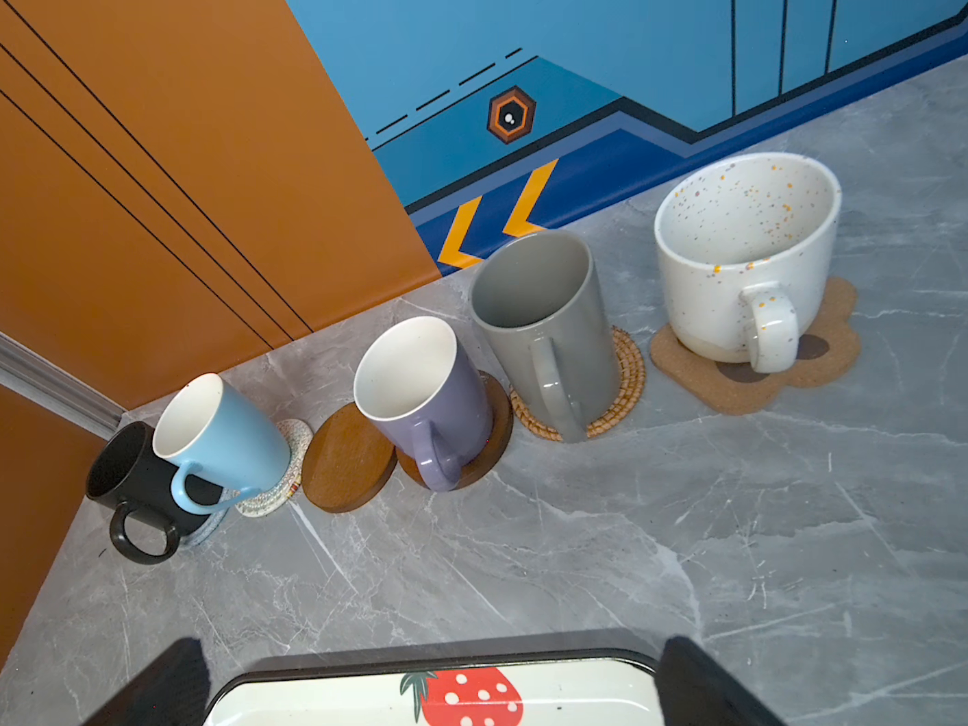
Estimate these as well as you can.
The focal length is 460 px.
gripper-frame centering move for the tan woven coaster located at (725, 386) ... Right 19.9 cm, down 4.7 cm
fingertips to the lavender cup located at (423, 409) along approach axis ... 20.9 cm
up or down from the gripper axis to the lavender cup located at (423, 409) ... Down
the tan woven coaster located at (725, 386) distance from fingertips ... 30.0 cm
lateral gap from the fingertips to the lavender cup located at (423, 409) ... Left 0.6 cm
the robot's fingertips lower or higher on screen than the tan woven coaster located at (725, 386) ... Lower
